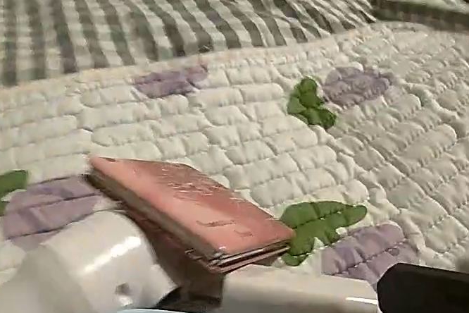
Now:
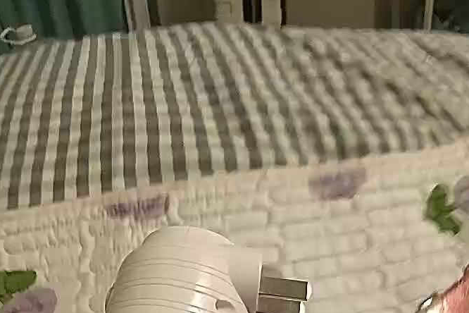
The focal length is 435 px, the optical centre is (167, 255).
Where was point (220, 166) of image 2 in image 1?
[25, 77]
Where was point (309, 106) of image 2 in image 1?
[143, 13]
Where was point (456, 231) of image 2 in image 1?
[331, 124]
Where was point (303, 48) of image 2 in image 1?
out of view
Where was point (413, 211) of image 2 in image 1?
[272, 106]
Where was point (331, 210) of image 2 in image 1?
[160, 109]
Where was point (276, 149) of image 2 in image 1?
[97, 53]
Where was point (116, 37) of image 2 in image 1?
out of view
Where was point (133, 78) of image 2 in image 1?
out of view
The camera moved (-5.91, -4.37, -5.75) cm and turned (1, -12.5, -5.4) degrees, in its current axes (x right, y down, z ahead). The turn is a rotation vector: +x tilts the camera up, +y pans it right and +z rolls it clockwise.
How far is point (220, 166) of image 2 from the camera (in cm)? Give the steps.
Same point in image 1: (25, 77)
Lens distortion: too large to triangulate
Depth ≈ 30.6 cm
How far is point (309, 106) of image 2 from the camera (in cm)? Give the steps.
Same point in image 1: (143, 13)
Lens distortion: too large to triangulate
Depth ≈ 33.4 cm
